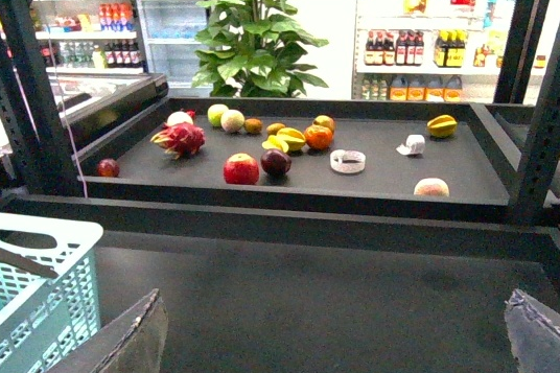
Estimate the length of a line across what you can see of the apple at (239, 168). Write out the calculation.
Actual size ≈ 8.9 cm
Opposite edges: (224, 168), (258, 168)
Size in the image = 258 - 224 = 34 px
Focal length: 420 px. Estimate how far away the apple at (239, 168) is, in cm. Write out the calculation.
Distance = focal length · actual size / size in the image = 420 · 8.9 / 34 = 109.9 cm
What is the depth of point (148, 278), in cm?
79.1
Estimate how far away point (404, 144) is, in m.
1.306
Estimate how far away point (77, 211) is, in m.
0.919
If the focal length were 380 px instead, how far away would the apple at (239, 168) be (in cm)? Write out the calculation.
Distance = focal length · actual size / size in the image = 380 · 8.9 / 34 = 99.5 cm
